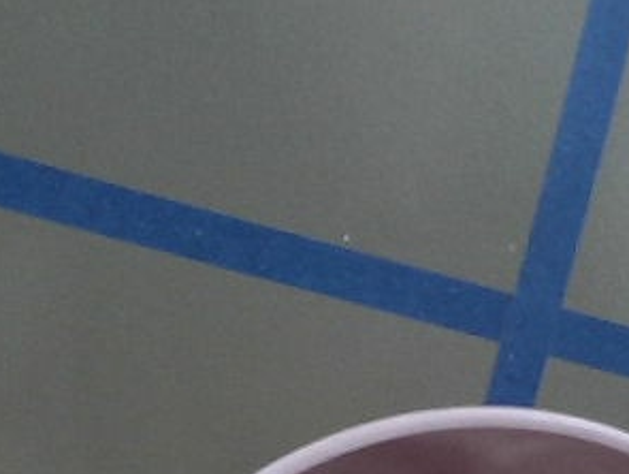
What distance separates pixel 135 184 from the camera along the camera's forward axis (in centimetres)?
19.9

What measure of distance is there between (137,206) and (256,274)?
26 mm

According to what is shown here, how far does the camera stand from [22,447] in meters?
0.198

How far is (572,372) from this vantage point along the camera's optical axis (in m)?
0.195

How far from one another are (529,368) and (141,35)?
0.099 meters

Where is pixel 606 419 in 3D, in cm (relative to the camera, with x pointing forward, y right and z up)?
(19.5, 5.9, -3.7)

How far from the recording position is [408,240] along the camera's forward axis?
0.197 meters

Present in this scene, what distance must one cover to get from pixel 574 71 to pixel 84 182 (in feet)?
0.322

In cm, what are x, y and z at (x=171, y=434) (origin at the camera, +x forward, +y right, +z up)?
(19.7, -2.8, -3.9)

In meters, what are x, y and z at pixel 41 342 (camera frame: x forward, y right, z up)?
(0.198, -0.052, -0.021)

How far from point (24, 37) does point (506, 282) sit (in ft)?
0.340

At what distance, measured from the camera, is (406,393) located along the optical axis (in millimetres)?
196

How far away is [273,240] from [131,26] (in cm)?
4.8

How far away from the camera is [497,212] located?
0.196m

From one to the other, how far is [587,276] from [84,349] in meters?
0.100

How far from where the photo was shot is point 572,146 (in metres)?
0.196

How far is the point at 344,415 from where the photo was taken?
0.644 ft

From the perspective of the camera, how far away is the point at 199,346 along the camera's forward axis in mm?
197
